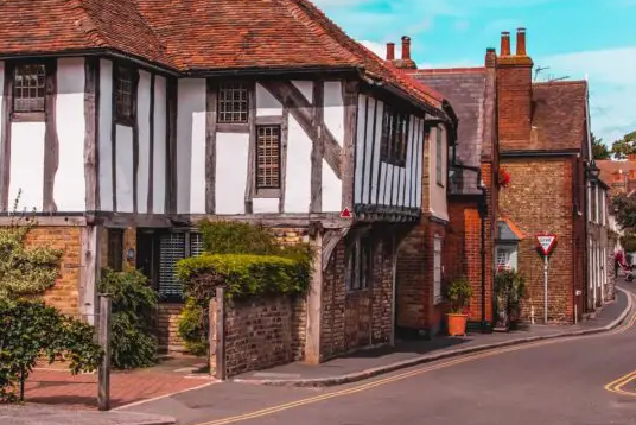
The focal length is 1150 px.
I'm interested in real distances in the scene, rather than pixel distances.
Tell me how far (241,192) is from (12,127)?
16.6 feet

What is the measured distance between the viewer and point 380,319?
2911 cm

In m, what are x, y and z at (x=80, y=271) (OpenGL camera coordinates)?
(-4.38, -1.08, -21.00)

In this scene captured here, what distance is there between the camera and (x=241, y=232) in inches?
924

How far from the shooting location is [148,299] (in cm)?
2179

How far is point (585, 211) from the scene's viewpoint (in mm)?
50316

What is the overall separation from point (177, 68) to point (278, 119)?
2342 millimetres

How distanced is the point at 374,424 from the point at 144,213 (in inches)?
334

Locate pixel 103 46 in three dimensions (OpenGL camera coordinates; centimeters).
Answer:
(-389, 301, -2064)

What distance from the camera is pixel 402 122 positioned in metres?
27.9

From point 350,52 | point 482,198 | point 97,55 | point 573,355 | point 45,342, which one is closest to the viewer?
point 45,342

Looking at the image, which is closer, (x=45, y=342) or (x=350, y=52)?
(x=45, y=342)

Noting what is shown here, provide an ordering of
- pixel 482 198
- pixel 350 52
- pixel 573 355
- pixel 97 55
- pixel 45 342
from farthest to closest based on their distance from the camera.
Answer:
1. pixel 482 198
2. pixel 573 355
3. pixel 350 52
4. pixel 97 55
5. pixel 45 342

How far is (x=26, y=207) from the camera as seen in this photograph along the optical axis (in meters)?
21.2

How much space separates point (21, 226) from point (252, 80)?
5.76m

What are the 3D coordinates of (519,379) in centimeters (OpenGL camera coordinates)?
(403, -335, -2353)

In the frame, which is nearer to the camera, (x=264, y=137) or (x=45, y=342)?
(x=45, y=342)

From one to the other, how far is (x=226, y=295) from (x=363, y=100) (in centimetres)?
608

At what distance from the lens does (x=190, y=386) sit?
63.0 ft

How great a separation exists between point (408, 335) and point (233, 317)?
12.4 meters

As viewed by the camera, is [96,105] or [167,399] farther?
[96,105]

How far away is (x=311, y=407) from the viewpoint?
700 inches

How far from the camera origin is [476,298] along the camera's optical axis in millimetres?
37690
